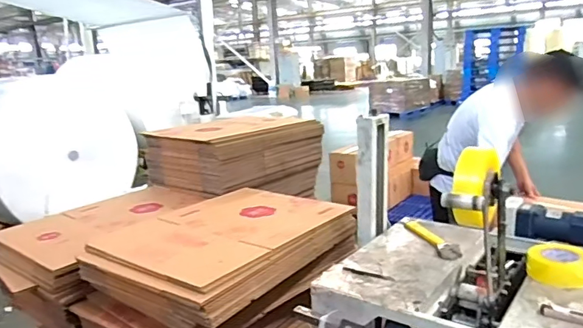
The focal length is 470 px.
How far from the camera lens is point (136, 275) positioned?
3.969 feet

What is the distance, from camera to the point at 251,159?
2066mm

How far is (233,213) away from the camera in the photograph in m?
1.59

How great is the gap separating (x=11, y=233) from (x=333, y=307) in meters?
1.24

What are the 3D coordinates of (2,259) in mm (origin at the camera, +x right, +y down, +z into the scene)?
(-977, 325, 1621)

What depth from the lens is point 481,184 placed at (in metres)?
0.95

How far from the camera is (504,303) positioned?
103.5 centimetres

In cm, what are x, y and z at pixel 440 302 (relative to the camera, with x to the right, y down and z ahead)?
(33.9, 31.4, 104.9)

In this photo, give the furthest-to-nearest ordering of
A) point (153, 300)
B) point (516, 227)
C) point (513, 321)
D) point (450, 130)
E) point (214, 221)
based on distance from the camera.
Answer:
point (450, 130), point (214, 221), point (516, 227), point (153, 300), point (513, 321)

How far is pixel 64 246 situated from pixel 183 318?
0.71 meters

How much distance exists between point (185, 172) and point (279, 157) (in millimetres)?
430

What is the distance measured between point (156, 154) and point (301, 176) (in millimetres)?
690

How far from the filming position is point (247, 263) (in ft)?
3.90

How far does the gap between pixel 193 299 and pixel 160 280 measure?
6.11 inches

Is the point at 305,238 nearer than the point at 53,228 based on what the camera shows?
Yes

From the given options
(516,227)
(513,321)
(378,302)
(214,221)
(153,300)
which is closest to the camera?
(513,321)

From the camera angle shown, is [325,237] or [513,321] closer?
[513,321]

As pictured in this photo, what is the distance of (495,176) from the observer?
960 millimetres

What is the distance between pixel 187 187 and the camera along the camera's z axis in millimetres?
2036

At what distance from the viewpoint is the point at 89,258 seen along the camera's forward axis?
1.32 m

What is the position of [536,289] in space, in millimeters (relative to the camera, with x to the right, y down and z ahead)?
(537, 276, 1006)

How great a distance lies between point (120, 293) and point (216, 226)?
0.33 meters
